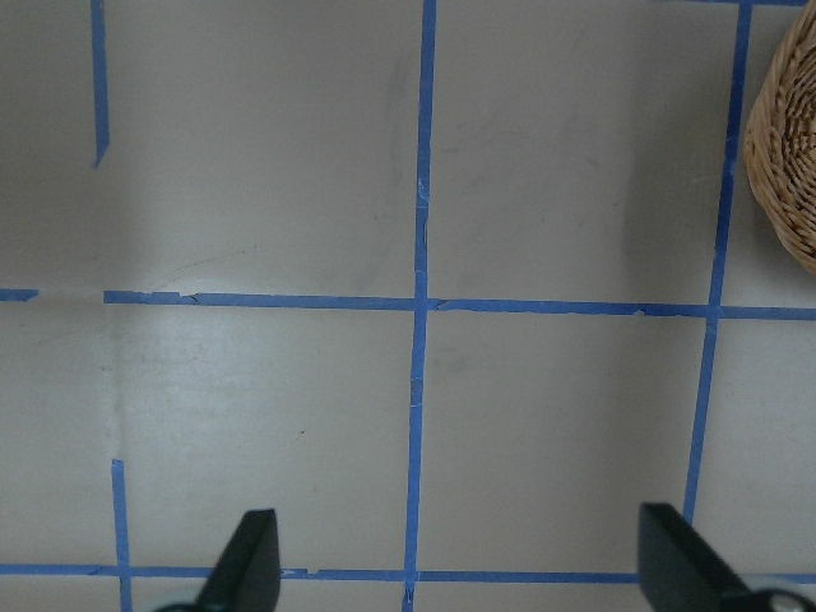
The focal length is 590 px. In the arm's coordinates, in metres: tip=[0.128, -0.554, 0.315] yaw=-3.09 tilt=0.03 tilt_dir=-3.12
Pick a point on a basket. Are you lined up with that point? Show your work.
Basket: at (780, 130)
Going straight down, the gripper lands at: (418, 338)
Error right in the image ≈ 0.234 m
Error up in the image ≈ 0.144 m
Image right, in the arm's axes = (cos(yaw), sin(yaw)) = (cos(-3.09), sin(-3.09)) = (-0.999, -0.052)
Image up, in the arm's axes = (-sin(yaw), cos(yaw)) = (0.052, -0.999)
Move = error right × image right + error up × image up = 0.234 × (-0.999, -0.052) + 0.144 × (0.052, -0.999) = (-0.226, -0.156) m
New position = tip + move = (0.128, -0.554) + (-0.226, -0.156) = (-0.098, -0.710) m
Length of the move = √((-0.226)² + (-0.156)²) = 0.275 m
Lined up (within 0.02 m)? 0.275 ≥ 0.02, so no
